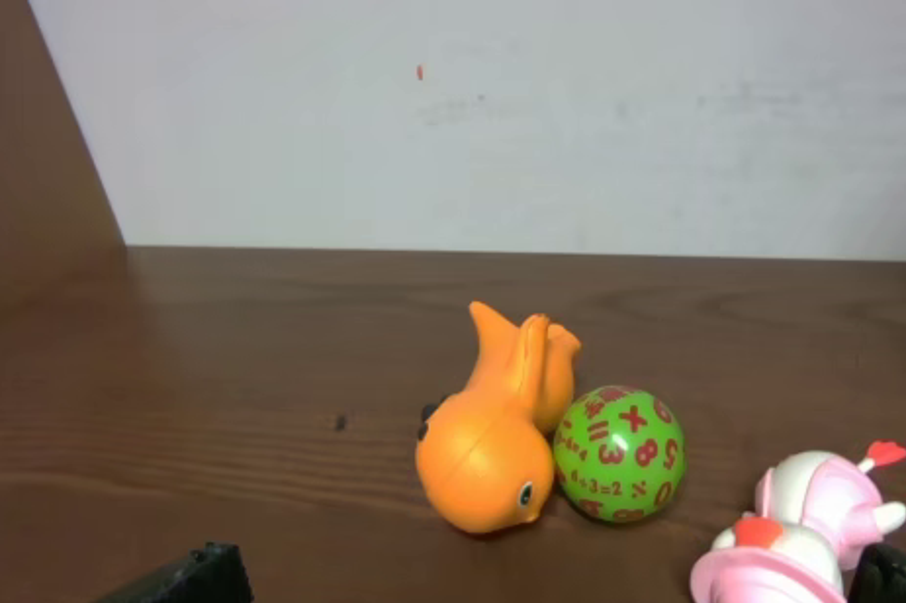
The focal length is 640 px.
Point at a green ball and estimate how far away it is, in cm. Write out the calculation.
Location: (617, 437)
Edges: (619, 386), (619, 521)
Apparent size = 521 − 386 = 135 px
True size ≈ 6.5 cm
Distance from the camera = focal length × true size ÷ apparent size = 640 × 6.5 ÷ 135 = 30.8 cm
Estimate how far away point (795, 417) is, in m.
0.399
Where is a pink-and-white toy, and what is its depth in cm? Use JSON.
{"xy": [764, 580], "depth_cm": 24.4}
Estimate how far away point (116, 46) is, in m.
0.603
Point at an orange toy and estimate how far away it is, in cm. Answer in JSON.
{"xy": [482, 453], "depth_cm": 29.5}
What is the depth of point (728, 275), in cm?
57.9
